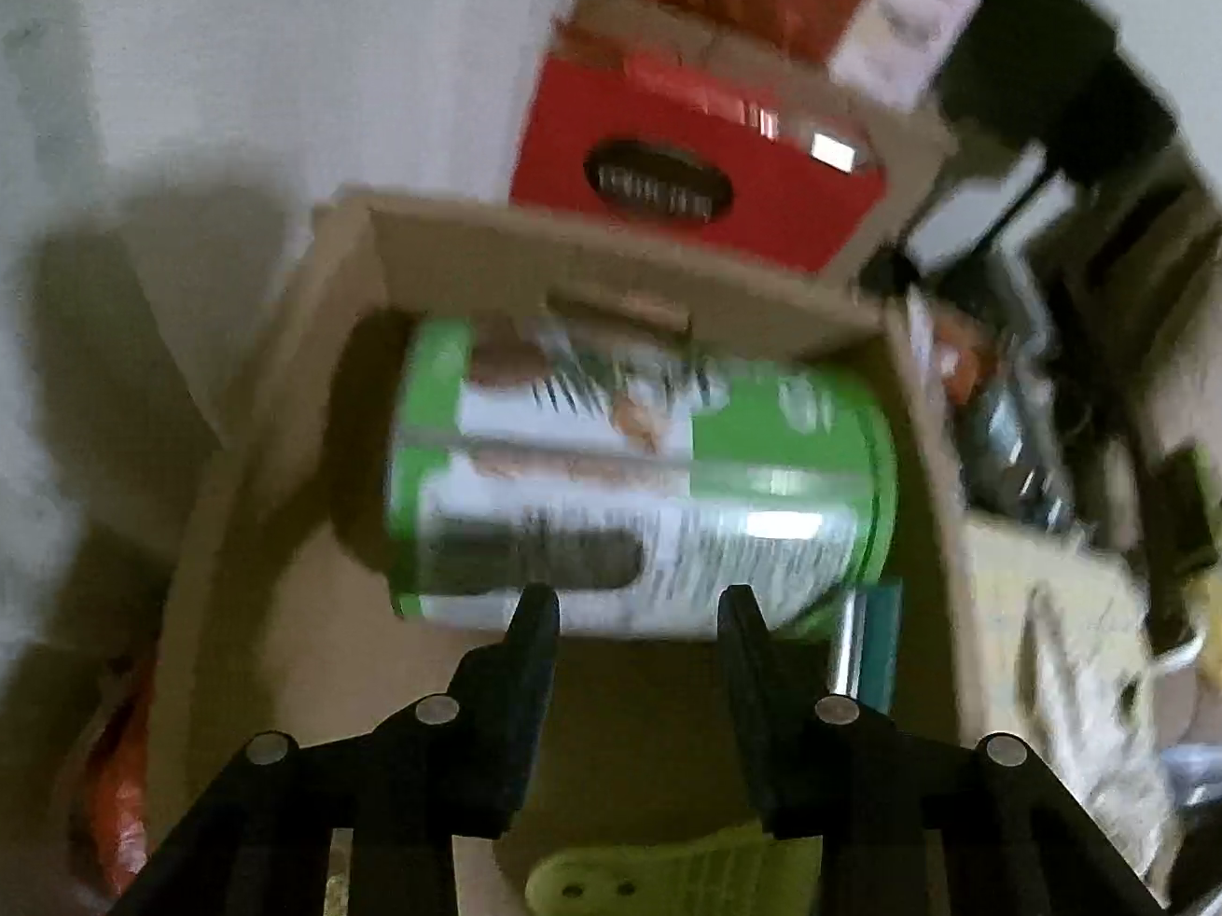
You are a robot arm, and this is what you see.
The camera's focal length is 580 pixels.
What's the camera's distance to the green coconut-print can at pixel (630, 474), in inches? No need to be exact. 6 inches.
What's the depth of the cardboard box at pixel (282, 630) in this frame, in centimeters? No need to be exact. I'd say 15 centimeters.
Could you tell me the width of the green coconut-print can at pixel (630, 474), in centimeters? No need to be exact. 9 centimeters wide.
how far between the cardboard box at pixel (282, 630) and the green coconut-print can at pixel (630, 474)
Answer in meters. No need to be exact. roughly 0.12 meters
